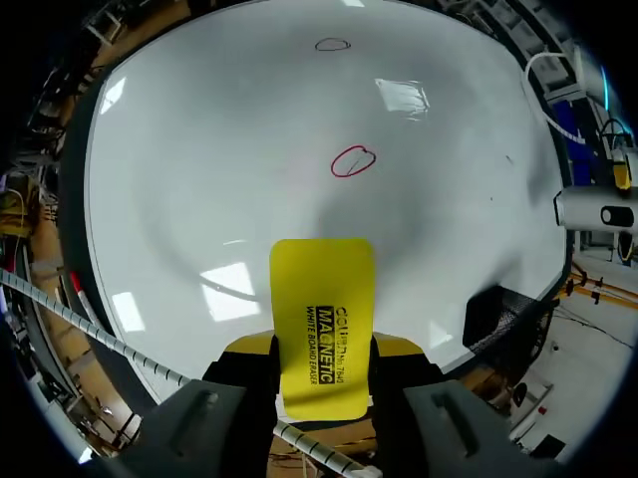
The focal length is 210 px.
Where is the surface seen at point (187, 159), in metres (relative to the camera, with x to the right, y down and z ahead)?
(-0.128, -0.079, 0.156)

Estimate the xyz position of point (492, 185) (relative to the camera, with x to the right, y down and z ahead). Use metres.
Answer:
(0.210, -0.073, 0.192)

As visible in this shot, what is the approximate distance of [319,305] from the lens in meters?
0.089

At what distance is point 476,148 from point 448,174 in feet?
0.222

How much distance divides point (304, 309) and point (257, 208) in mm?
109

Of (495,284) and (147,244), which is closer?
(147,244)

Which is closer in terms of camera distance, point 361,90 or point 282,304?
point 282,304

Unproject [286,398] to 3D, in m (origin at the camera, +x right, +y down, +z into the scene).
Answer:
(-0.019, 0.079, 0.084)

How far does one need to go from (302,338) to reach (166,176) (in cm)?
19.1

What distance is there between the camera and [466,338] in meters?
0.205

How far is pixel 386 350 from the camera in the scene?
0.078 m

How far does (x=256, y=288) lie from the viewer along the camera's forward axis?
17.5 centimetres

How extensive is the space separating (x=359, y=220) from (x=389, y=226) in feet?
0.094

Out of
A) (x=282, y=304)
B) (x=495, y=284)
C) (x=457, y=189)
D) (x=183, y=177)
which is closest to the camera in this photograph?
(x=282, y=304)

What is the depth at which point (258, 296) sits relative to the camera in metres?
0.176

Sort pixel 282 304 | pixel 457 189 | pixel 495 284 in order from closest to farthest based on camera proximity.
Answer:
1. pixel 282 304
2. pixel 457 189
3. pixel 495 284

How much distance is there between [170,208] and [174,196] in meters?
0.012

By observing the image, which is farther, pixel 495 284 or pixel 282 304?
pixel 495 284

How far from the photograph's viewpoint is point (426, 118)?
6.89 inches

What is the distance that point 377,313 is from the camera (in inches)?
7.48

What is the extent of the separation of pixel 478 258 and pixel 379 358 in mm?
204

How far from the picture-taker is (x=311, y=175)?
17.1cm

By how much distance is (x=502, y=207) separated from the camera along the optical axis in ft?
0.648
